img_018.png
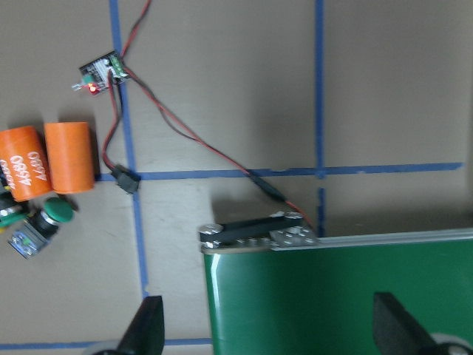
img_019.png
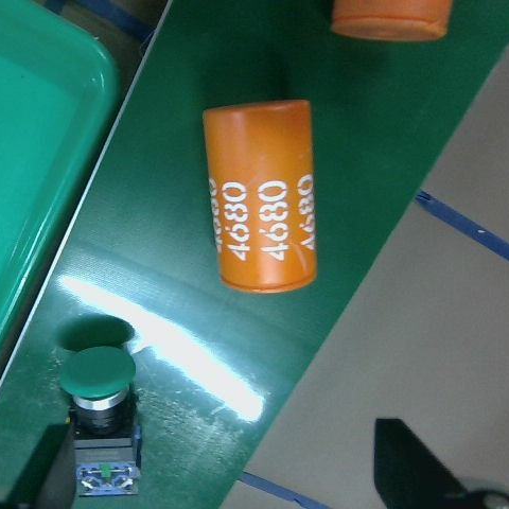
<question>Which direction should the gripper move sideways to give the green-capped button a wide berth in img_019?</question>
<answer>Right</answer>
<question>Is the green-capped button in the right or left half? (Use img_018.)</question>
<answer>Left</answer>
